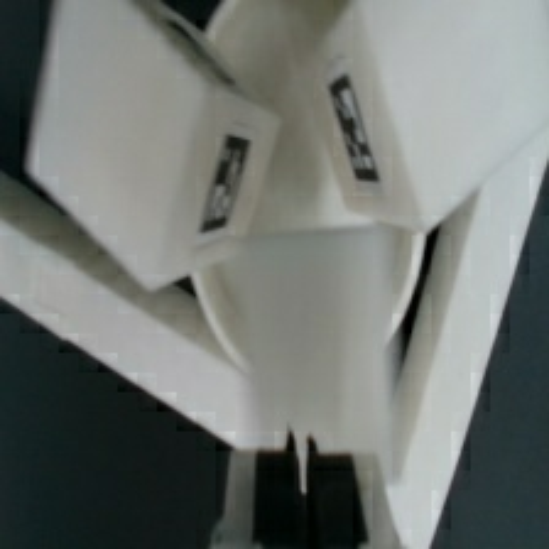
Measured in 3D, the distance from the point at (x=506, y=292) to the point at (x=420, y=167) is 8.8 centimetres.
Measured in 3D, the distance from the point at (x=432, y=471) to the point at (x=525, y=283) is 6.7 centimetres.
Measured in 3D, the distance from the point at (x=45, y=258) to the point at (x=212, y=214) is 10.1 centimetres.
Behind the point at (x=45, y=258), at a greater camera distance, sits the point at (x=185, y=469), by 4.0 centimetres.
In this photo, of the point at (x=506, y=292) and the point at (x=420, y=167), the more distant one is the point at (x=506, y=292).
